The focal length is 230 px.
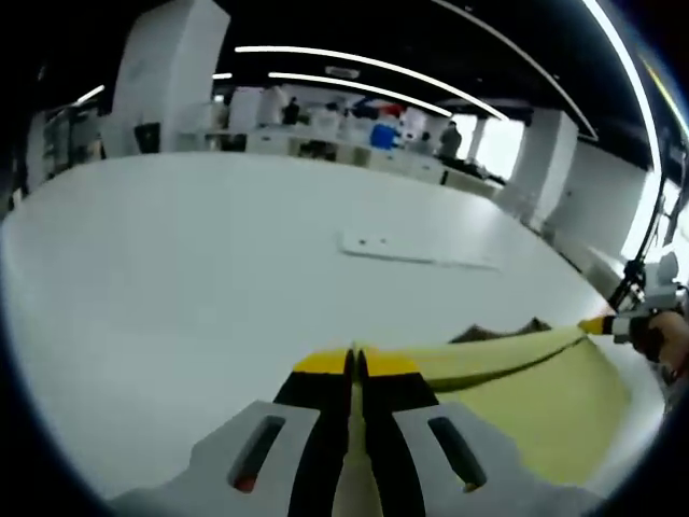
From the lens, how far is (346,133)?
6.638 feet

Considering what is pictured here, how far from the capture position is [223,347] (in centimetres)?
13.2

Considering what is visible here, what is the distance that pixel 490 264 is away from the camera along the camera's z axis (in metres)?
0.334

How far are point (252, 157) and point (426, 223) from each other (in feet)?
1.956

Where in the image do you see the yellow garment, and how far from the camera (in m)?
(517, 399), 0.116 m

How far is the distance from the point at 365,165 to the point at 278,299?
7.206 ft

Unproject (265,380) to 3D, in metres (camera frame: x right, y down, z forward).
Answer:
(-0.055, 0.080, 0.121)

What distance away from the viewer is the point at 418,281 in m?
0.253

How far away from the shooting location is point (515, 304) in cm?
24.9

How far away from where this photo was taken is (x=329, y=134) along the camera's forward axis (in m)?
1.927

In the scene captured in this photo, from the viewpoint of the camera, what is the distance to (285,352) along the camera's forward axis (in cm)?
14.4

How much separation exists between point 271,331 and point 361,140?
2.245m

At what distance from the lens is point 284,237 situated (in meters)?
0.277

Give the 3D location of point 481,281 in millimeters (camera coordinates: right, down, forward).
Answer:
(179, 38, 281)

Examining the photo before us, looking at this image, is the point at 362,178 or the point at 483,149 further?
the point at 483,149

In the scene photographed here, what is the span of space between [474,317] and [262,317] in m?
0.208

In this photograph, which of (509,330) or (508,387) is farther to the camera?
(509,330)

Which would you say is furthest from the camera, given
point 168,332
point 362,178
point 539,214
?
point 539,214
